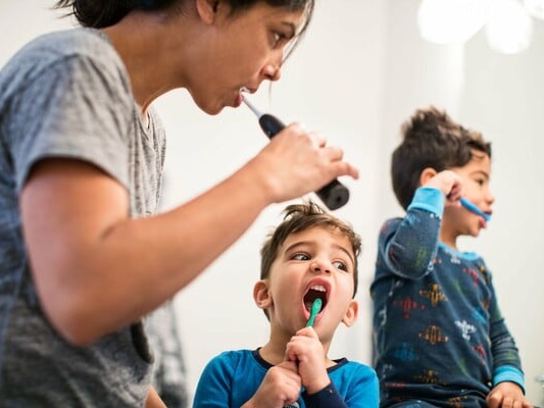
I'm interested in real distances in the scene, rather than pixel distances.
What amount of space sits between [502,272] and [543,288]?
103mm

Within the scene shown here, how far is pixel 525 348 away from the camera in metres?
1.60

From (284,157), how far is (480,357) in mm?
883

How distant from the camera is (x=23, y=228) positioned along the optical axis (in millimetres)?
465

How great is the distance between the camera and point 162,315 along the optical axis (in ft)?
4.38

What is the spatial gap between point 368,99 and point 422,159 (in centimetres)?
37

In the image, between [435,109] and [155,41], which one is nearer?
[155,41]

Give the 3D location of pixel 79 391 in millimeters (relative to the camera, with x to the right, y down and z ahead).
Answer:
(-162, 157, 540)

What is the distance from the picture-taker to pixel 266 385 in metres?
0.81

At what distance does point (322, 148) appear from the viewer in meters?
0.61

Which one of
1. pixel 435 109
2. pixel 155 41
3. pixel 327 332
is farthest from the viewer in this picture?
pixel 435 109

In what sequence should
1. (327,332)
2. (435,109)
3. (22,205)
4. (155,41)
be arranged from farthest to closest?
1. (435,109)
2. (327,332)
3. (155,41)
4. (22,205)

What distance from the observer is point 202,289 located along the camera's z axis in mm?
1464

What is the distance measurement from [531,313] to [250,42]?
124cm

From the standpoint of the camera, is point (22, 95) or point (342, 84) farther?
point (342, 84)

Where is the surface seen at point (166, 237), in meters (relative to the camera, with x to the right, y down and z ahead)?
(-0.08, 0.02, 0.47)

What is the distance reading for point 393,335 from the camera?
1.28 meters

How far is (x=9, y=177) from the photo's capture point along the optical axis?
1.73ft

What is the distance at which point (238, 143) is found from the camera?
61.4 inches

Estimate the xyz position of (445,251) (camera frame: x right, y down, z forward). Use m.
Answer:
(0.37, 0.10, 1.37)

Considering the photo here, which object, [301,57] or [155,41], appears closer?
[155,41]

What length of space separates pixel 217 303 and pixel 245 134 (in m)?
0.41

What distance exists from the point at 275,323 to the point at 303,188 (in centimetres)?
47
